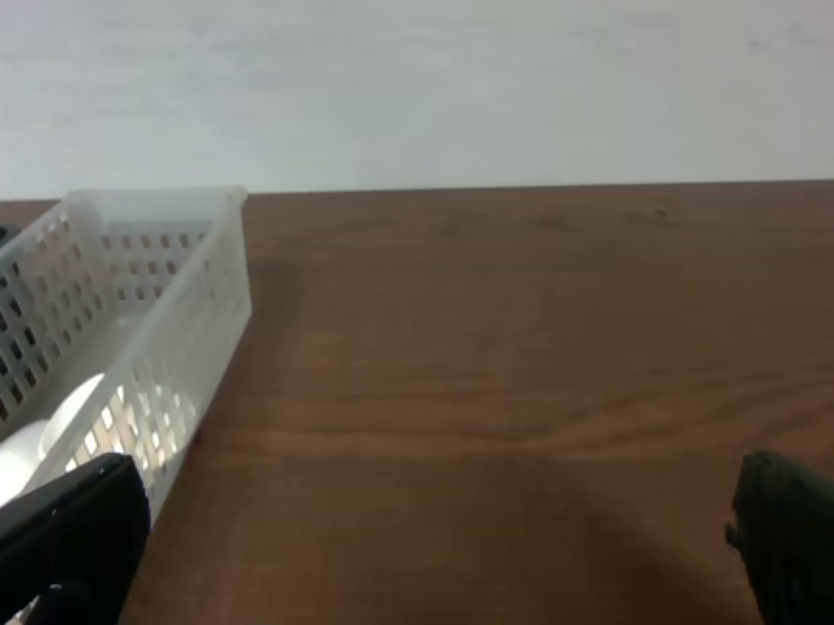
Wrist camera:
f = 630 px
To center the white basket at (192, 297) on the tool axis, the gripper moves 12.6 centimetres to the left and 7.8 centimetres down.
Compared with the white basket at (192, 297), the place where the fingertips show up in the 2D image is lower.
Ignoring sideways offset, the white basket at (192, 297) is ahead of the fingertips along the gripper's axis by 22.4 centimetres.
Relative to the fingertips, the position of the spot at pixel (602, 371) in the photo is higher.
